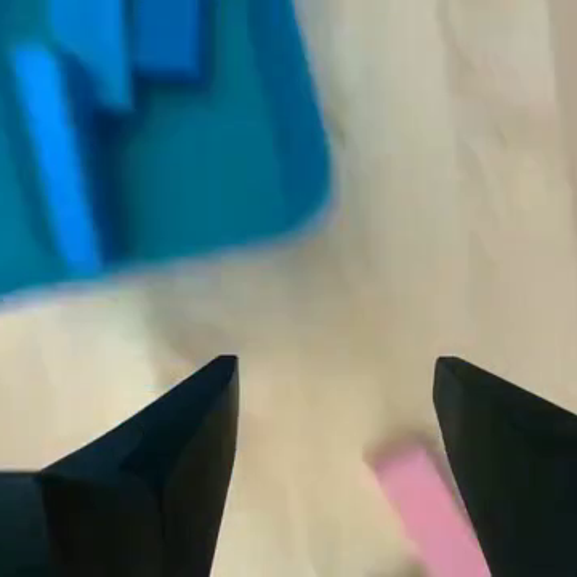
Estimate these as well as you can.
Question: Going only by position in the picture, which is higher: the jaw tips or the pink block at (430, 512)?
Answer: the jaw tips

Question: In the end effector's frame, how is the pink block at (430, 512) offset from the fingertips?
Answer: right by 5.7 cm; down by 11.2 cm; forward by 8.4 cm

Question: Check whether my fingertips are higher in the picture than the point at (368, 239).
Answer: no

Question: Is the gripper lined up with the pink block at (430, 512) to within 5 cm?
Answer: no

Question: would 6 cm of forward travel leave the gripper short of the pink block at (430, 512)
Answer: yes

